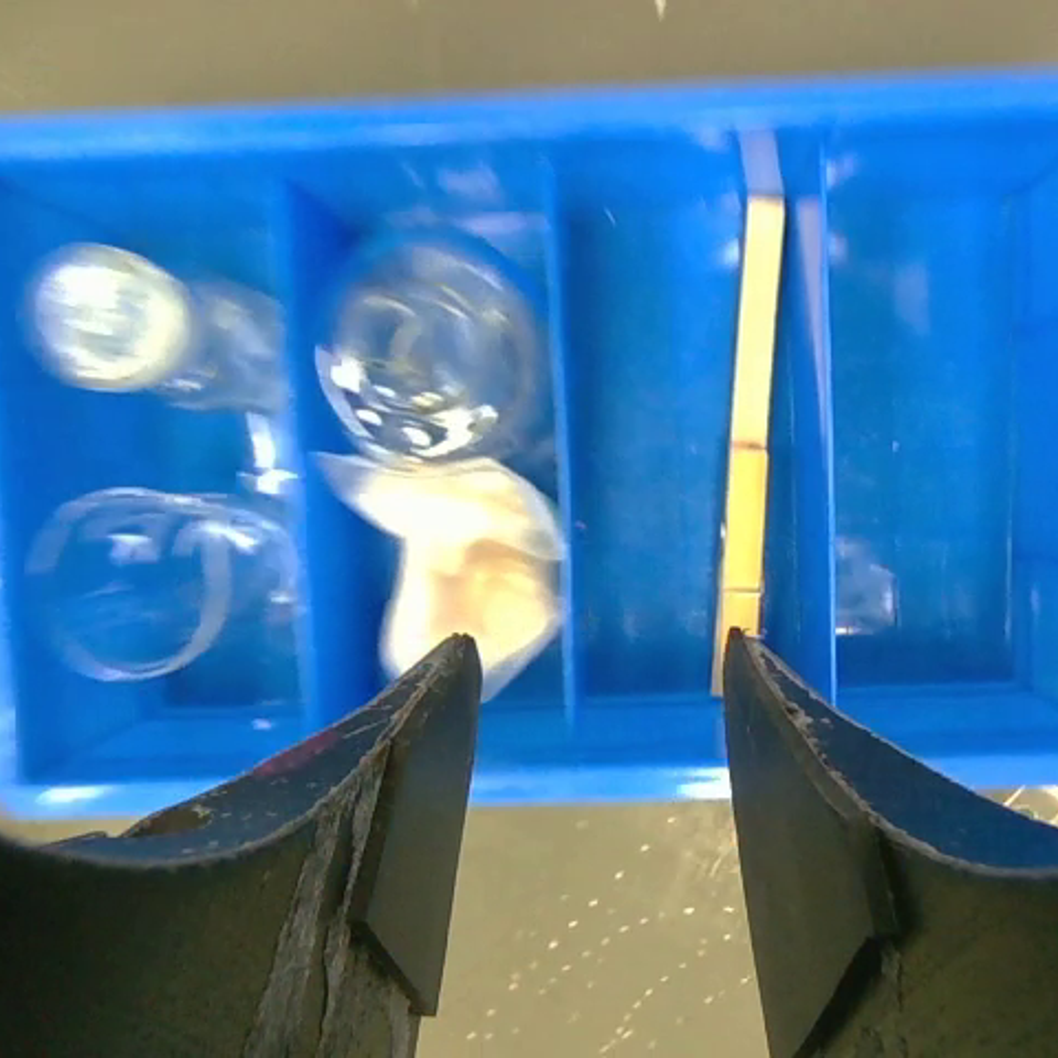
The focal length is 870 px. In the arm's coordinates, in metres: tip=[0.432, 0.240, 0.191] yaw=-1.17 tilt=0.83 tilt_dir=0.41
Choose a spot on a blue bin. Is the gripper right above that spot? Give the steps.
Blue bin: pixel (973, 417)
Spot straight below the gripper: (612, 567)
Gap right in the image ≈ 0.133 m
Gap up in the image ≈ 0.058 m
Image right, in the arm's axes = (cos(yaw), sin(yaw)) = (cos(-1.17), sin(-1.17)) = (0.390, -0.921)
Image up, in the arm's axes = (-sin(yaw), cos(yaw)) = (0.921, 0.390)
Move = gap right × image right + gap up × image up = 0.133 × (0.390, -0.921) + 0.058 × (0.921, 0.390) = (0.105, -0.100) m
Target = tip + move = (0.432, 0.240) + (0.105, -0.100) = (0.537, 0.140) m
Distance to move = √(0.105² + (-0.100)²) = 0.145 m
Lined up (within 0.02 m)? 0.145 ≥ 0.02, so no
